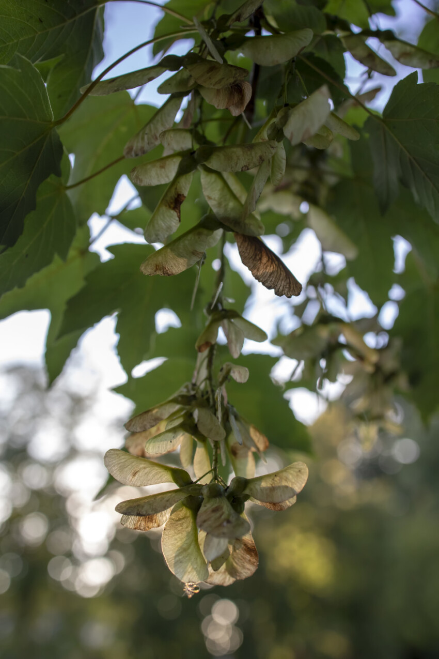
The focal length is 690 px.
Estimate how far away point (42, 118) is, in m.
0.303
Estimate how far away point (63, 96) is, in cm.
34.4
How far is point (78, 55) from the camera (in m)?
0.338
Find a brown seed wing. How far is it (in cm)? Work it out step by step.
Position in the image: (266, 266)
Edge pixels: (234, 234), (296, 295)
Span in the image = √((296 - 234)² + (295 - 234)²) = 87 px
Real span ≈ 3.3 cm
Distance from the camera = focal length · real span / span in the image = 690 · 3.3 / 87 = 26.2 cm
